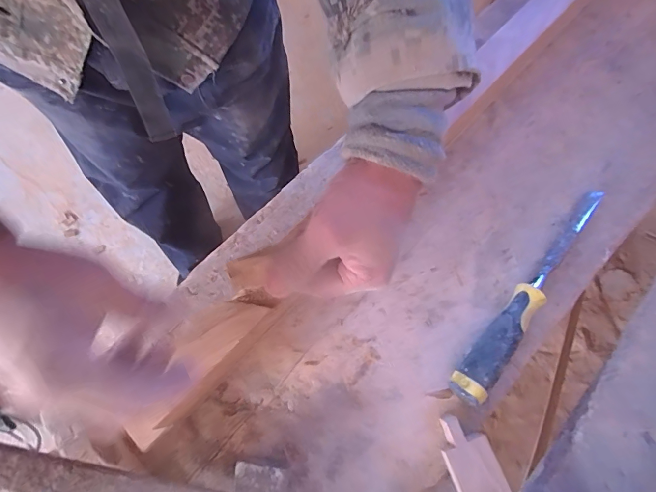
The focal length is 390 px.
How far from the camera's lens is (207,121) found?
64.8 centimetres

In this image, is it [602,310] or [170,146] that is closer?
[170,146]

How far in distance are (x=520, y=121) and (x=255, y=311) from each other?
38.3cm

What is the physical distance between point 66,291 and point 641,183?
0.54 metres

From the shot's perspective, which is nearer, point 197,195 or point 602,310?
point 197,195

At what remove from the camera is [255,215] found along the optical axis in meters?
0.43

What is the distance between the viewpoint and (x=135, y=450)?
0.35 metres

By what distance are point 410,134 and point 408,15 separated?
6.7cm

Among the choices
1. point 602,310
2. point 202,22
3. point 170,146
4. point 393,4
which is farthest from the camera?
point 602,310

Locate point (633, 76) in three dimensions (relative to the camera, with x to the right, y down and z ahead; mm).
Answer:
(391, -217, 487)

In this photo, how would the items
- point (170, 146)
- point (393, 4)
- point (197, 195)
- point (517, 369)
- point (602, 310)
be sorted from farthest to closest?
point (602, 310) > point (197, 195) > point (170, 146) > point (517, 369) > point (393, 4)

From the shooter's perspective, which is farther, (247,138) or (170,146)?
(170,146)

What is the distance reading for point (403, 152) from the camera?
0.23 meters

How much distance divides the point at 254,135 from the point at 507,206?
0.44m

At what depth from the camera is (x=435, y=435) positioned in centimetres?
35.2

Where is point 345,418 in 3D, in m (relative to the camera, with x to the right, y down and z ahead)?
(0.016, 0.157, 0.359)

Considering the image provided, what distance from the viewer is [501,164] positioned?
44.6cm

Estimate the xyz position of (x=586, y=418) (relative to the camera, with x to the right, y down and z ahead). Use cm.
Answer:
(23.8, 15.9, 35.7)

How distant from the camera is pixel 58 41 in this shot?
1.452ft

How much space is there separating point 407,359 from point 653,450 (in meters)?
0.23

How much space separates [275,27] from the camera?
59.2 cm

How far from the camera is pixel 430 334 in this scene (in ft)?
1.25

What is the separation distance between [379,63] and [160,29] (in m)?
0.35
